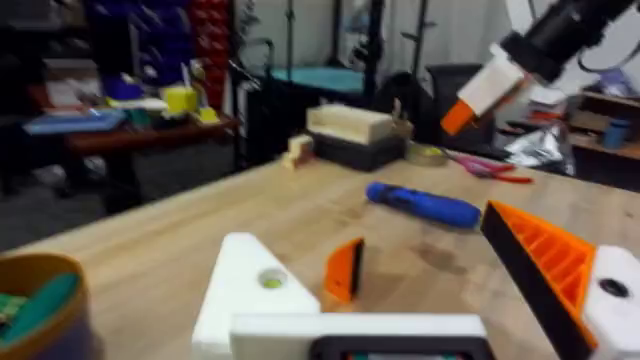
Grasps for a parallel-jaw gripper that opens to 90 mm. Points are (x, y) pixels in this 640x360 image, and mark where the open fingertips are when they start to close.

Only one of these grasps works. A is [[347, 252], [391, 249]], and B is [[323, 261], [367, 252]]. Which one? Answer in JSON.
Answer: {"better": "B", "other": "slips"}

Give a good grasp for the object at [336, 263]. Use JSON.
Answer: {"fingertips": [[325, 253], [364, 269]]}

